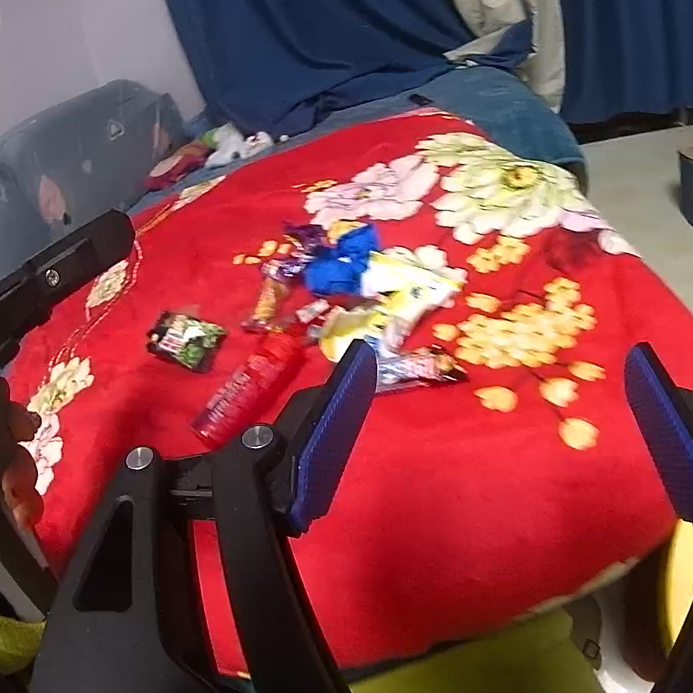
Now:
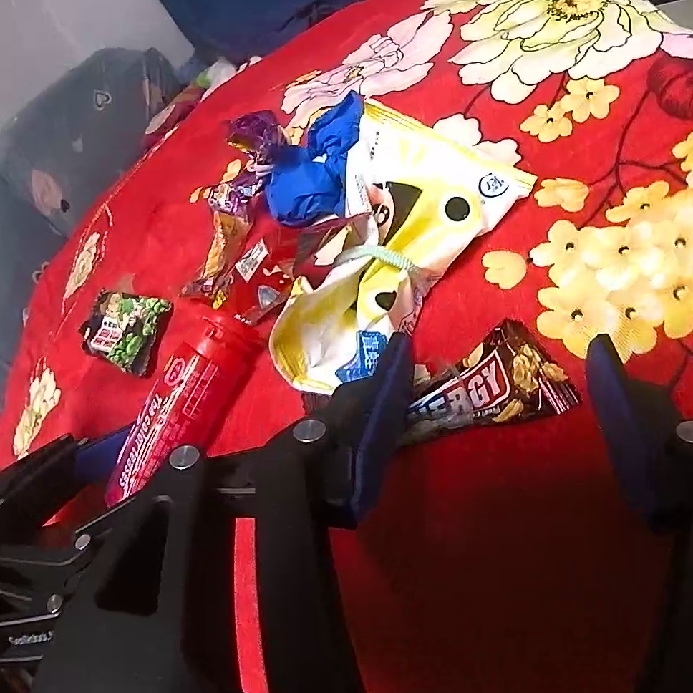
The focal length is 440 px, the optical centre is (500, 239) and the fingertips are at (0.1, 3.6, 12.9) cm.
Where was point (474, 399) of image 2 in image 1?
[418, 371]
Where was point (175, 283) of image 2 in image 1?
[227, 316]
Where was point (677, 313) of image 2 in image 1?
[529, 358]
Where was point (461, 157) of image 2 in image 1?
[431, 275]
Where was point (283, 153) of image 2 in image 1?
[322, 251]
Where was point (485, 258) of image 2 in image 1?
[435, 325]
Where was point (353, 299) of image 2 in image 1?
[363, 324]
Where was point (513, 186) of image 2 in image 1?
[458, 291]
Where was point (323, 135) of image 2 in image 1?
[347, 244]
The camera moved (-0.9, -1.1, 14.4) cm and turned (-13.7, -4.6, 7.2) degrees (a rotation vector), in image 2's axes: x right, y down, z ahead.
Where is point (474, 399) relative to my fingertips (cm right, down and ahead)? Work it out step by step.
Same point in image 1: (418, 371)
Lens distortion: too large to triangulate
Estimated depth ≈ 11.3 cm
Right of the camera ≈ -0.7 cm
Down from the camera ≈ 4.3 cm
From the fingertips = (right, down, depth) - fingertips = (-0.7, 4.3, 11.3) - (0.1, 3.6, 12.9) = (-0.8, 0.7, -1.6) cm
Is that point where the fingertips would close? yes
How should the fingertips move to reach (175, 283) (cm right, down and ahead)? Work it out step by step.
Same point in image 1: (227, 316)
Lens distortion: too large to triangulate
Estimated depth ≈ 21.2 cm
Right of the camera ≈ -19.7 cm
Down from the camera ≈ 2.7 cm
From the fingertips = (right, down, depth) - fingertips = (-19.7, 2.7, 21.2) - (0.1, 3.6, 12.9) = (-19.8, -0.9, 8.3) cm
Is that point where the fingertips would close? no
